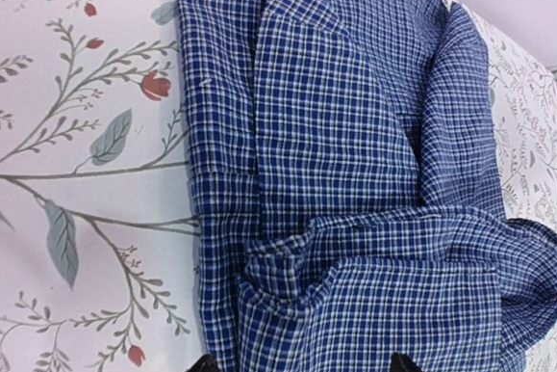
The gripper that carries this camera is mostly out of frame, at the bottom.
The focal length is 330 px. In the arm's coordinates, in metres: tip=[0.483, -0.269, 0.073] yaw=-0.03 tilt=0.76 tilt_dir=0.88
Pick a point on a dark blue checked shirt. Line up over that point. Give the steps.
Dark blue checked shirt: at (341, 144)
Going straight down, the gripper lands at: (267, 347)
Error right in the picture ≈ 0.052 m
Error up in the picture ≈ 0.095 m
Picture right, in the arm's axes = (cos(yaw), sin(yaw)) = (cos(-0.03), sin(-0.03)) = (1.000, -0.030)
Picture up, in the arm's axes = (-sin(yaw), cos(yaw)) = (0.030, 1.000)
Move = error right × picture right + error up × picture up = 0.052 × (1.000, -0.030) + 0.095 × (0.030, 1.000) = (0.055, 0.093) m
Target = tip + move = (0.483, -0.269) + (0.055, 0.093) = (0.538, -0.176) m
Distance to move = √(0.055² + 0.093²) = 0.108 m
Already lined up (within 0.02 m)? 0.108 ≥ 0.02, so no
